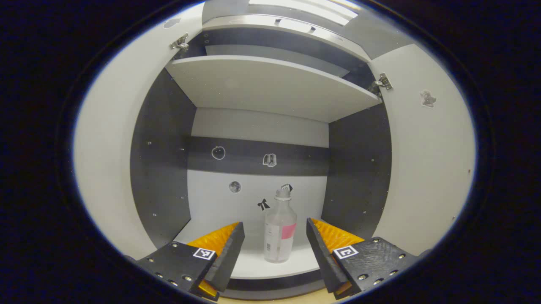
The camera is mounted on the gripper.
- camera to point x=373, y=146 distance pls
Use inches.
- 10.9 in
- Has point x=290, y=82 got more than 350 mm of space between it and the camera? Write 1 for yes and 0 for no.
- 0
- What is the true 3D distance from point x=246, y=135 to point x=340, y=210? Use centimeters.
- 43.1 cm
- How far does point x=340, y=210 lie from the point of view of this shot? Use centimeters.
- 37.9 cm
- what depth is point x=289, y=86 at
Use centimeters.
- 26.9 cm
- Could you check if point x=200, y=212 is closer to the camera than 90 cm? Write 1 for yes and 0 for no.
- 1
